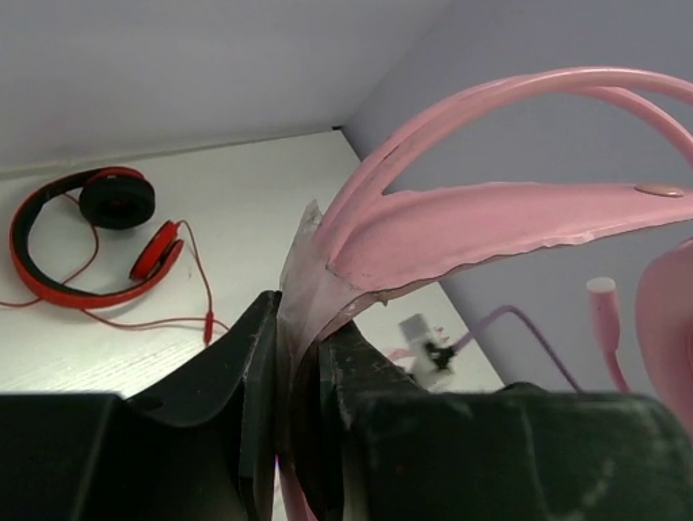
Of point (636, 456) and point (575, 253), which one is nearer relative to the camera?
point (636, 456)

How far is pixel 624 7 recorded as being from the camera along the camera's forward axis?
700 millimetres

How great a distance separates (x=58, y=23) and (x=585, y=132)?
2.271 feet

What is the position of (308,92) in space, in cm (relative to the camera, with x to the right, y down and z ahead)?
(-6.4, -28.0, 87.8)

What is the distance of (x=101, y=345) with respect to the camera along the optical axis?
1.961ft

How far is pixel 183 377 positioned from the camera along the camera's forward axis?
0.086 m

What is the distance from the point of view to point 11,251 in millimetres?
560

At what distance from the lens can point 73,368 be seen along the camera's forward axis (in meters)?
0.570

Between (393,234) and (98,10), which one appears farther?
(98,10)

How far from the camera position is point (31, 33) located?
48.7 centimetres

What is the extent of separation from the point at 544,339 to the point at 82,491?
3.089ft

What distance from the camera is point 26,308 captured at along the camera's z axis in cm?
56.8

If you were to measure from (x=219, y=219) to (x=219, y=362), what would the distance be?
71.2 centimetres

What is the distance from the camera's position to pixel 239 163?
0.858 metres

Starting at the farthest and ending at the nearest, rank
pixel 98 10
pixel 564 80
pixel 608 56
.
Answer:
pixel 608 56
pixel 98 10
pixel 564 80

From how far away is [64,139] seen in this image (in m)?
0.647

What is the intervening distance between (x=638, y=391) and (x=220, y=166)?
0.734 meters

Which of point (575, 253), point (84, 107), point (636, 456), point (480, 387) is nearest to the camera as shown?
point (636, 456)

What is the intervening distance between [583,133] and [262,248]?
1.652 feet

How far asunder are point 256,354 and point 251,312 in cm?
2.9

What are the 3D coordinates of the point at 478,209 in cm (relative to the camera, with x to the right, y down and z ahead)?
(3.4, -1.3, 14.0)

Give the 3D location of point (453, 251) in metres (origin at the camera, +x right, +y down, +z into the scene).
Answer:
(0.025, -0.002, 0.125)

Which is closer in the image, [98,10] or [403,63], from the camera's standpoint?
[98,10]
